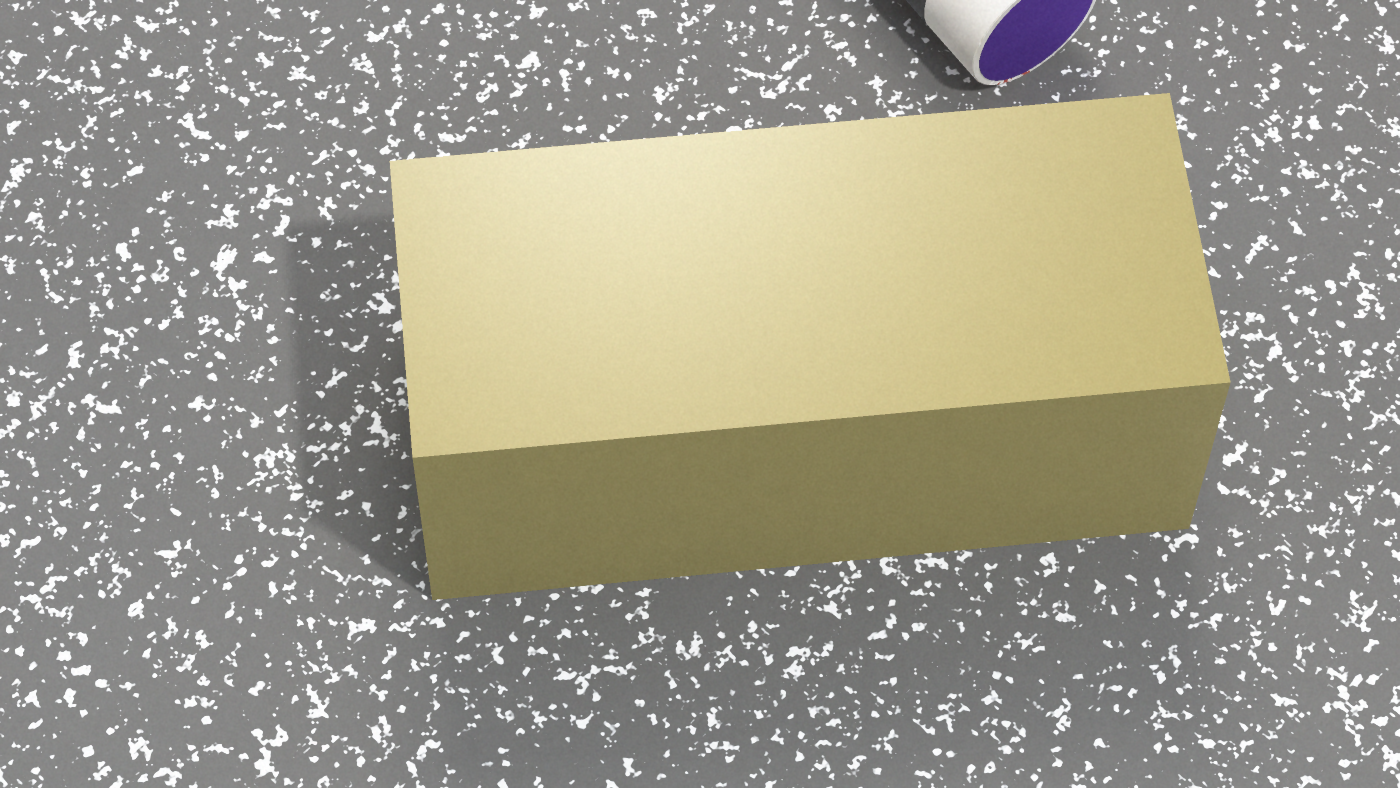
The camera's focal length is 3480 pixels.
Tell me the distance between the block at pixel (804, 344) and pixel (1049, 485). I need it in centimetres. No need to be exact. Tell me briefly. The direct distance between the block at pixel (804, 344) and pixel (1049, 485) works out to 5 cm.
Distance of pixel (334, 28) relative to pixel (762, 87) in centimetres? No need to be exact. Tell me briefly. The straight-line distance between pixel (762, 87) and pixel (334, 28) is 7 cm.
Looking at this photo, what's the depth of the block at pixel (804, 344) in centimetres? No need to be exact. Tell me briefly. The block at pixel (804, 344) appears at a camera distance of 50 cm.
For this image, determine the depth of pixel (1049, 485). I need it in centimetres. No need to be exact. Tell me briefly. The estimated depth of pixel (1049, 485) from the camera is 52 cm.
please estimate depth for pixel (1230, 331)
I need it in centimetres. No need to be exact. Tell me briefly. The distance from the camera to pixel (1230, 331) is 55 cm.
